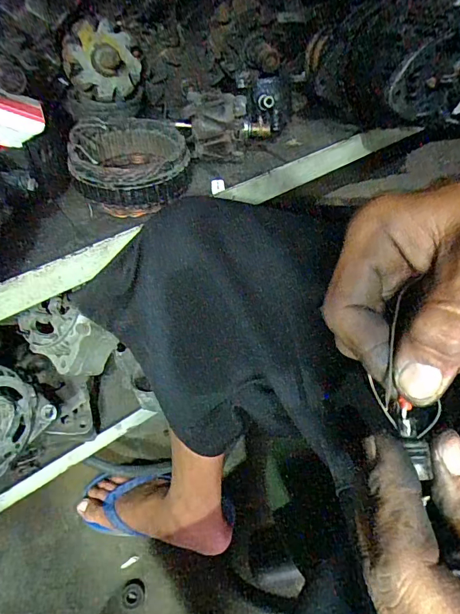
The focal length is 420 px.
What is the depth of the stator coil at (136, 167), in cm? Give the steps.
Edges: (67, 164), (190, 164)
Actual size ~ 13.9 cm
Size in the image = 190 - 67 = 123 px
Depth = focal length * actual size / size in the image = 420 * 13.9 / 123 = 47.5 cm
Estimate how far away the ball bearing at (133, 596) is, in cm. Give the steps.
Edges: (132, 583), (132, 609)
Actual size ~ 3.8 cm
Size in the image = 609 - 583 = 26 px
Depth = focal length * actual size / size in the image = 420 * 3.8 / 26 = 61.4 cm
